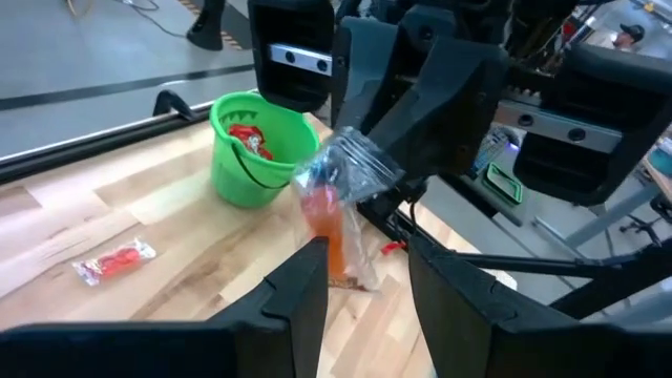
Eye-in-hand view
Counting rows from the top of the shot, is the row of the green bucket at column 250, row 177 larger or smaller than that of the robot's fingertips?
smaller

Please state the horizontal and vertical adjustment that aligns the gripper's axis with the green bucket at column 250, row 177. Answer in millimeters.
left: 135 and down: 87

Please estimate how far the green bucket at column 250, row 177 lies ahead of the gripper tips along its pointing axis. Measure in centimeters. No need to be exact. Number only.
35

